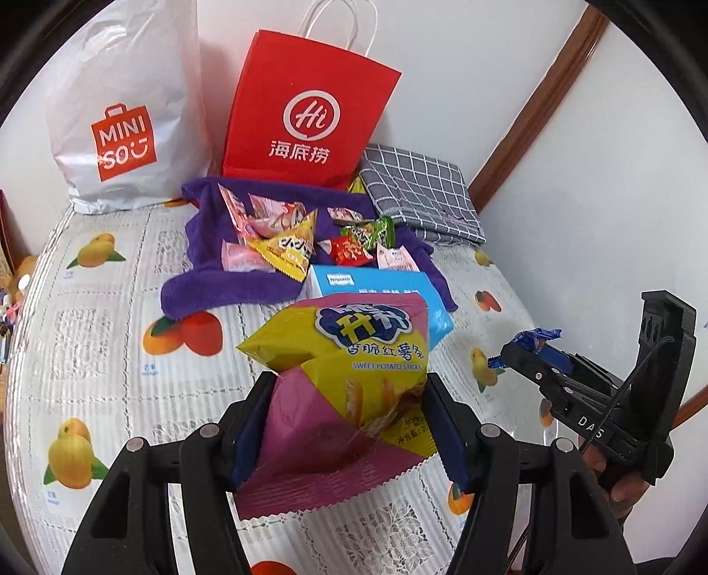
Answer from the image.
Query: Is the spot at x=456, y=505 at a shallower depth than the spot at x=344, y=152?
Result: Yes.
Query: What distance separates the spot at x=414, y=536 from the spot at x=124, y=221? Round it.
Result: 51 cm.
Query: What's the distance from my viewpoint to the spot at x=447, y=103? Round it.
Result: 46 cm.
